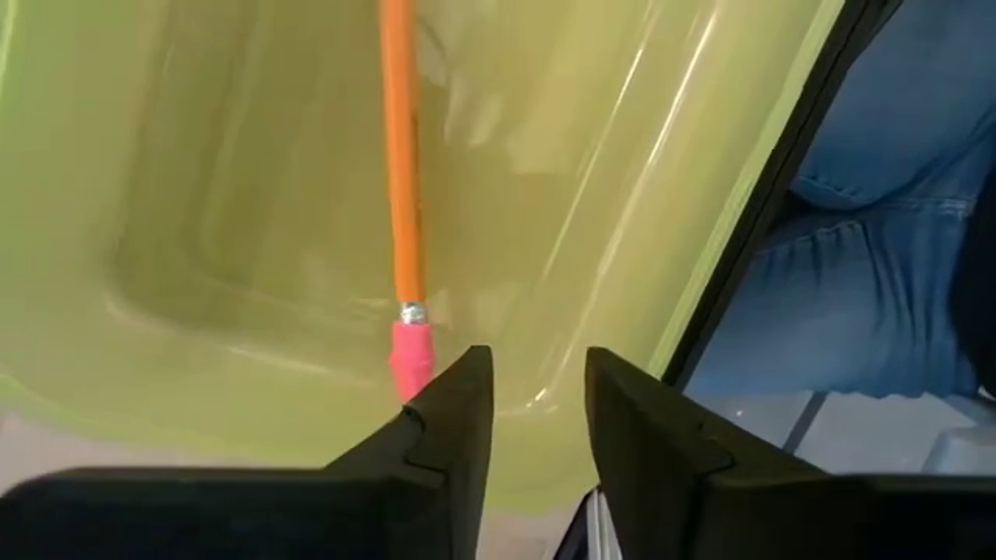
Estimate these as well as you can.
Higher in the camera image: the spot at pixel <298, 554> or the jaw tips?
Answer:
the jaw tips
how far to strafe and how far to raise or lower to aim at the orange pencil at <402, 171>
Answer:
left: 1.4 inches, up: 1.5 inches
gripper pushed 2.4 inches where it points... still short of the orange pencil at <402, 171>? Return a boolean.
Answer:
false
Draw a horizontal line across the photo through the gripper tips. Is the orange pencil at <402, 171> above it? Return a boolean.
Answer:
true
